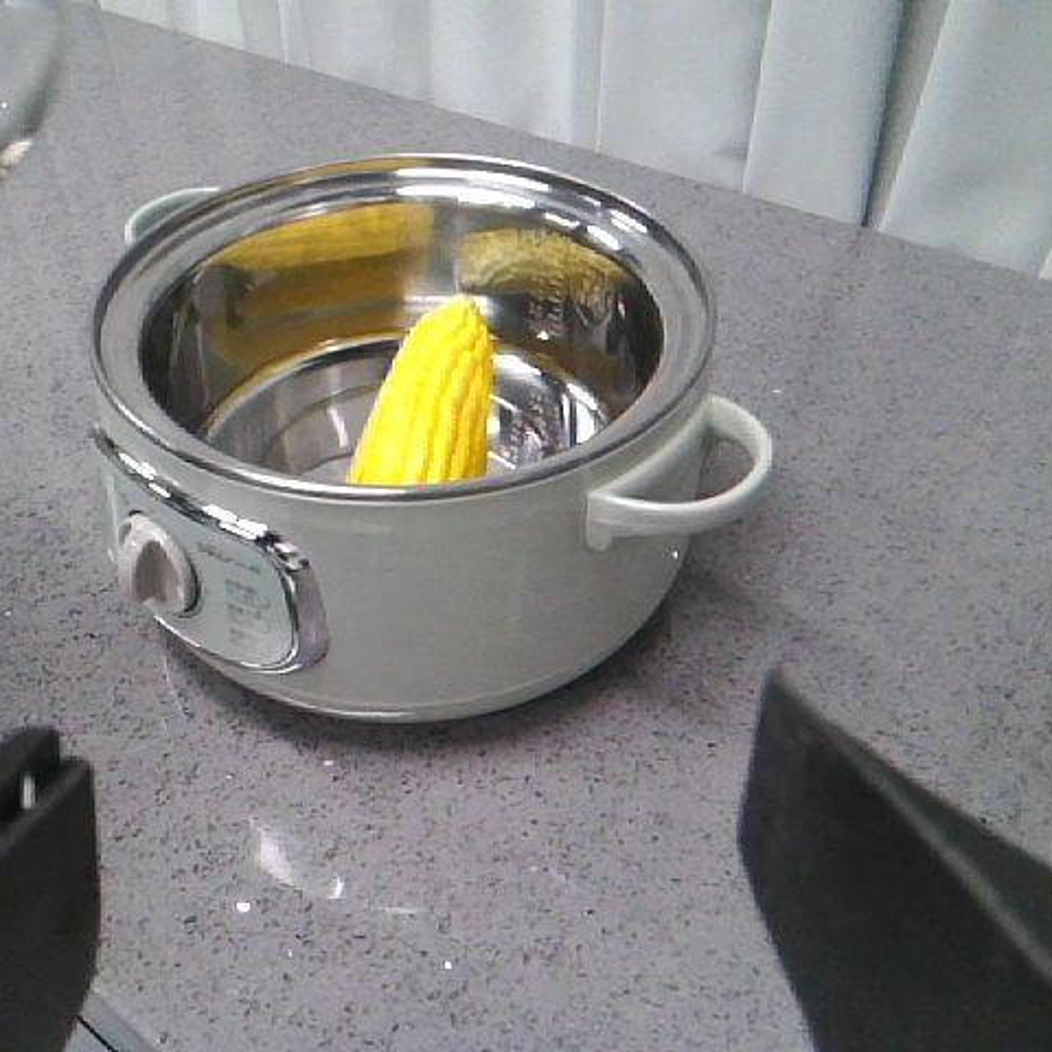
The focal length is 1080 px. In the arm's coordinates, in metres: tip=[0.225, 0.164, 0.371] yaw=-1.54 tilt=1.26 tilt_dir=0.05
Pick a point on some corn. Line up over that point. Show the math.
Corn: pixel (426, 428)
Going straight down, the gripper lands: below the image
Offset right in the image ≈ 0.000 m
Offset up in the image ≈ 0.275 m
Image right, in the arm's axes = (cos(yaw), sin(yaw)) = (cos(-1.54), sin(-1.54)) = (0.031, -1.000)
Image up, in the arm's axes = (-sin(yaw), cos(yaw)) = (1.000, 0.031)
Move = offset right × image right + offset up × image up = 0.000 × (0.031, -1.000) + 0.275 × (1.000, 0.031) = (0.275, 0.009) m
New position = tip + move = (0.225, 0.164) + (0.275, 0.009) = (0.500, 0.173) m
Distance to move = √(0.275² + 0.009²) = 0.275 m
Lined up already (within 0.02 m)? 0.275 ≥ 0.02, so no
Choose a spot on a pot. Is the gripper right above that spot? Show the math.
Pot: pixel (259, 305)
Going straight down, the gripper lands: below the image
Offset right in the image ≈ -0.074 m
Offset up in the image ≈ 0.371 m
Image right, in the arm's axes = (cos(yaw), sin(yaw)) = (cos(-1.54), sin(-1.54)) = (0.031, -1.000)
Image up, in the arm's axes = (-sin(yaw), cos(yaw)) = (1.000, 0.031)
Move = offset right × image right + offset up × image up = -0.074 × (0.031, -1.000) + 0.371 × (1.000, 0.031) = (0.369, 0.086) m
New position = tip + move = (0.225, 0.164) + (0.369, 0.086) = (0.594, 0.250) m
Distance to move = √(0.369² + 0.086²) = 0.379 m
Lined up (within 0.02 m)? 0.379 ≥ 0.02, so no
